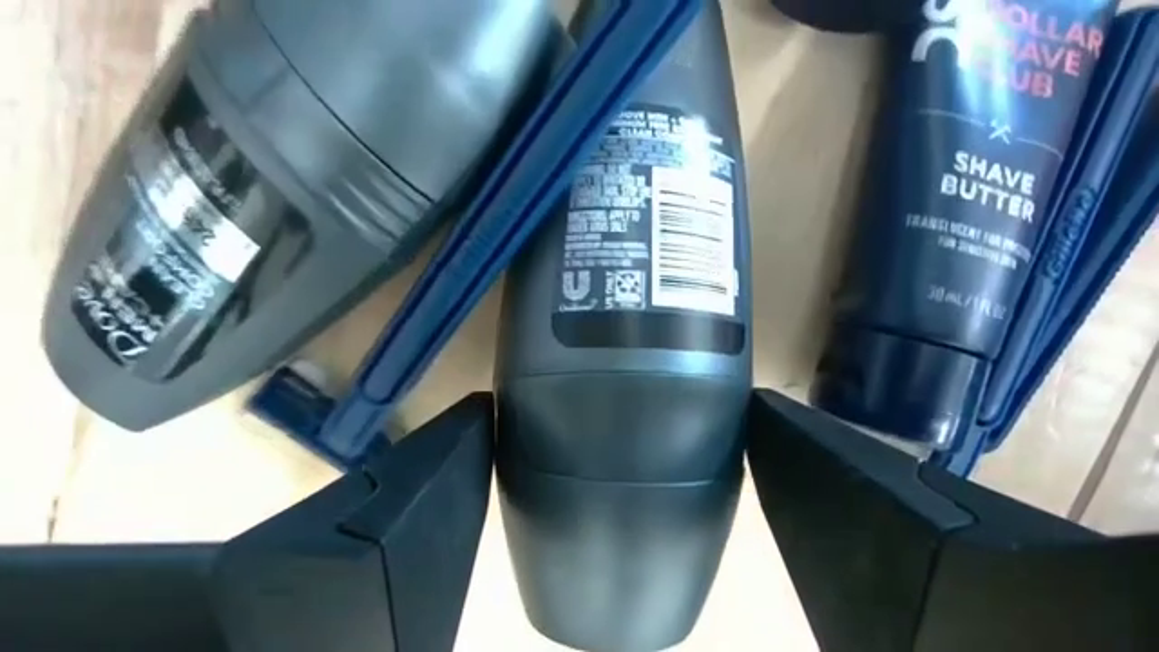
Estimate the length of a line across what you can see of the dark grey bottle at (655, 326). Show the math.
Real size ≈ 4.1 cm
Edge pixels: (502, 326), (748, 326)
Apparent size = 748 - 502 = 246 px
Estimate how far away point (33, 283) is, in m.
0.121
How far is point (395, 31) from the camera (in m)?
0.080
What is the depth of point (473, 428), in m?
0.090
